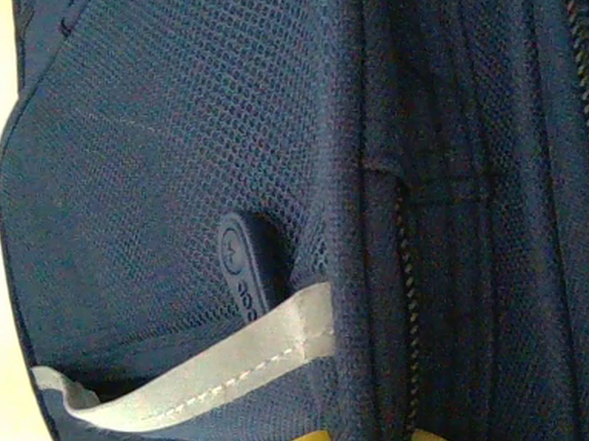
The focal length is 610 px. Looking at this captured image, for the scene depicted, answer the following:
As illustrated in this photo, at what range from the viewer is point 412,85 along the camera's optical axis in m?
0.09

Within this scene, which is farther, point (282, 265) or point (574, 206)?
point (282, 265)

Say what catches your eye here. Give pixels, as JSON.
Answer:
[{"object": "mesh pocket", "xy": [169, 172]}]

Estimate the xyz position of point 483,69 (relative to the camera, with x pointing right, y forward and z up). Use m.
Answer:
(0.028, 0.089, 0.023)

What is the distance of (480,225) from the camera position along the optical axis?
0.292 ft

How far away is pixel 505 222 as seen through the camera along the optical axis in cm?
8.9

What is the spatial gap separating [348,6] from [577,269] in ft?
0.16

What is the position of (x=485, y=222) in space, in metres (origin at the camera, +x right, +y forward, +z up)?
(0.029, 0.089, 0.000)

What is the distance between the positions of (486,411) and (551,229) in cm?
3.1

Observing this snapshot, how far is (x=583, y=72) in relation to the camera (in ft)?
0.26

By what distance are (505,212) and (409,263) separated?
17 mm

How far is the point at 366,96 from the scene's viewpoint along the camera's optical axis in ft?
0.28

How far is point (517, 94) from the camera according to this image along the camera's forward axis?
86 mm

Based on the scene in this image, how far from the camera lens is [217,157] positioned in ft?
0.41

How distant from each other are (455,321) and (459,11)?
1.88 inches

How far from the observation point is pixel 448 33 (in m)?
0.09
